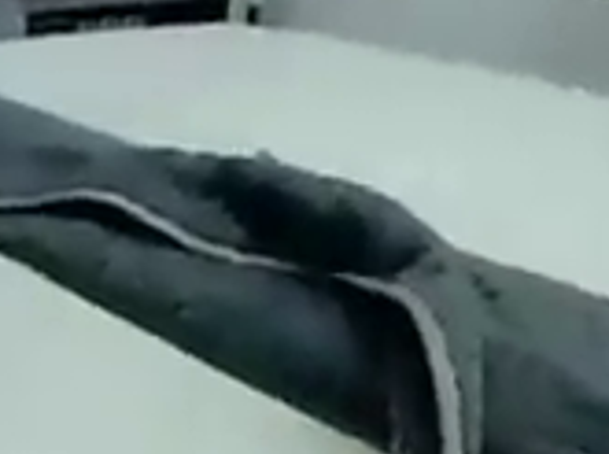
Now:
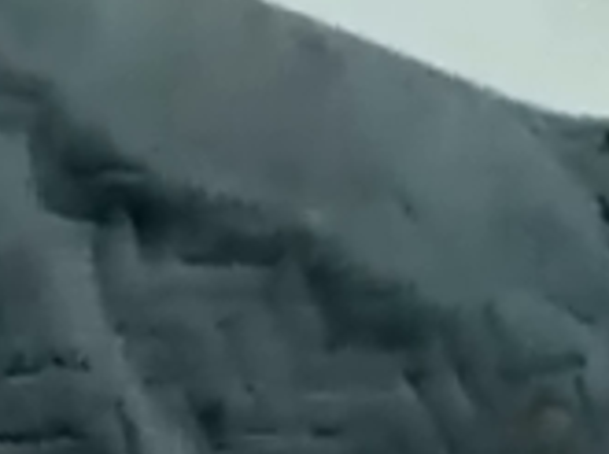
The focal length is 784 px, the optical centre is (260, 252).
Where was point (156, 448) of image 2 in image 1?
moved
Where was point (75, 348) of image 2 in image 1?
moved
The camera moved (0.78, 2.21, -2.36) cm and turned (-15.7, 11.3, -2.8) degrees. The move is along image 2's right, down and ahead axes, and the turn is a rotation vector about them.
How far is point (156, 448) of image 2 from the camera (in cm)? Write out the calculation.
Match in image 1: it moved, so can't triangulate
Depth by eye ≈ 17.0 cm
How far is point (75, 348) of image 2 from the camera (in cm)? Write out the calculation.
Match in image 1: it moved, so can't triangulate
Depth by eye ≈ 18.9 cm
